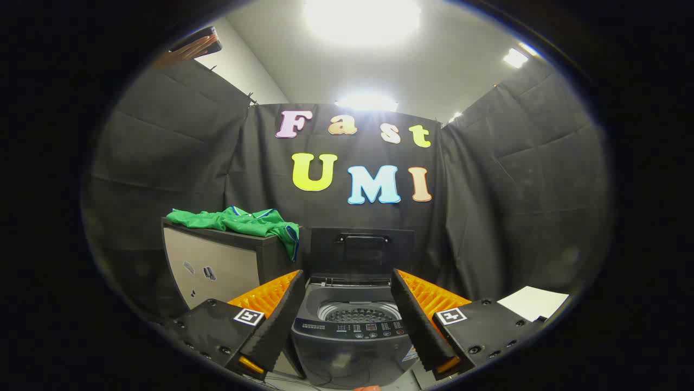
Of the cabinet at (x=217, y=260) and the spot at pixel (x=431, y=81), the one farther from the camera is the spot at pixel (x=431, y=81).
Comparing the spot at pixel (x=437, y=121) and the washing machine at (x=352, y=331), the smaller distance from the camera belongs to the washing machine at (x=352, y=331).
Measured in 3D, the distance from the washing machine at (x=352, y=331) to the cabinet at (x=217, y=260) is 34.7 cm.
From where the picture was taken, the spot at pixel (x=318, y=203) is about 116.7 cm away.
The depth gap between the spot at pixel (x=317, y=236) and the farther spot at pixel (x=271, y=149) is 58.7 cm.
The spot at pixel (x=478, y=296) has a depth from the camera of 69.5 cm.
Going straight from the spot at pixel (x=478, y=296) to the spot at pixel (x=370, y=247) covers 83.1 cm.
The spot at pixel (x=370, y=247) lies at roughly 57.5 cm from the camera.
